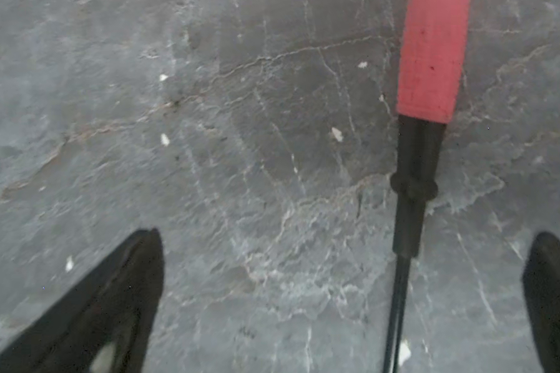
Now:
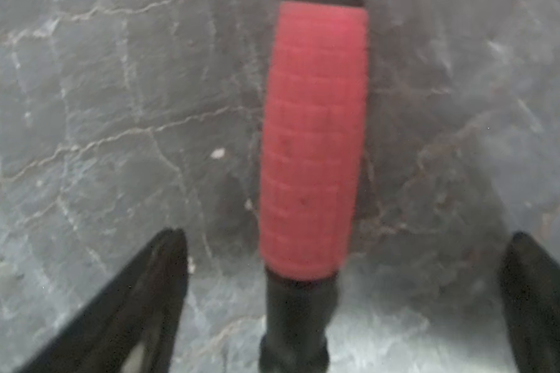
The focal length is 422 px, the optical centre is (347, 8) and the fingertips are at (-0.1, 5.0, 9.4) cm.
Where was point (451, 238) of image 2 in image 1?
[520, 126]
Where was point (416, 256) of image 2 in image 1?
[495, 137]
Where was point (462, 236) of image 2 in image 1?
[528, 126]
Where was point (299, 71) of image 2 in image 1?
out of view
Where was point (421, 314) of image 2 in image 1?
[498, 177]
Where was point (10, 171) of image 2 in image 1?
[224, 70]
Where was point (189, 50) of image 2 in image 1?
[348, 0]
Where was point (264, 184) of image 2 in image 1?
[404, 65]
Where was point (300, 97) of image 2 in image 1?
[433, 8]
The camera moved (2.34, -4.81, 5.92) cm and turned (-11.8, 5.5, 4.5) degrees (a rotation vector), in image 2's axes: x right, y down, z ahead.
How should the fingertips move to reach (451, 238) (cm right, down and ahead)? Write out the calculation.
Match in image 1: (520, 126)
Lens distortion: small
Without the rotation = (520, 126) rotated by (11.8, -5.5, -4.5) degrees = (474, 23)
Shift in y = 23 − 238 = -215 px
Pixels from centre = 23 − 8 = 15 px
Depth = (focal length × move down − pixels from centre × move ahead) / shift = (422 × (-4.81) − 15 × 5.92) / (-215) = (-2029.82 − 88.8) / (-215) = -2118.62 / (-215) = 9.9 cm
Right of the camera ≈ 2.5 cm
Down from the camera ≈ 5.1 cm
Offset = (right, down, depth) − fingertips = (2.5, 5.1, 9.9) − (-0.1, 5.0, 9.4) = (2.6, 0.1, 0.5) cm
Is that point where the fingertips would close? maybe
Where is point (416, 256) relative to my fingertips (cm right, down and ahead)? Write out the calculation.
Match in image 1: (495, 137)
Lens distortion: small
Without the rotation = (495, 137) rotated by (11.8, -5.5, -4.5) degrees = (452, 35)
Shift in y = 35 − 256 = -221 px
Pixels from centre = 35 − 8 = 27 px
Depth = (focal length × move down − pixels from centre × move ahead) / shift = (422 × (-4.81) − 27 × 5.92) / (-221) = (-2029.82 − 159.84) / (-221) = -2189.66 / (-221) = 9.9 cm
Right of the camera ≈ 1.6 cm
Down from the camera ≈ 5.5 cm
Offset = (right, down, depth) − fingertips = (1.6, 5.5, 9.9) − (-0.1, 5.0, 9.4) = (1.7, 0.5, 0.5) cm
Is that point where the fingertips would close? yes
